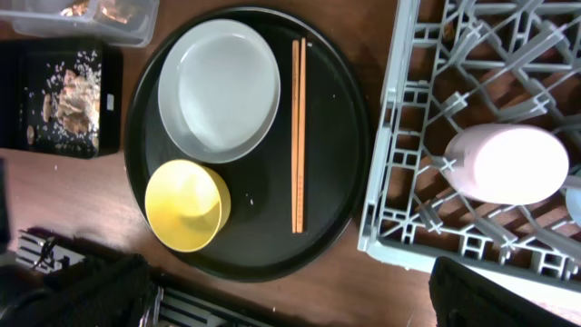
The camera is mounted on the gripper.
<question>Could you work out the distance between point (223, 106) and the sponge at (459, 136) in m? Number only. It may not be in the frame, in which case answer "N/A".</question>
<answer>N/A</answer>
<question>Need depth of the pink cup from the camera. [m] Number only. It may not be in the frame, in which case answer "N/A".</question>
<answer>0.214</answer>
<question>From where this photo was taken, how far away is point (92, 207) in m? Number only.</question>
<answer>0.506</answer>
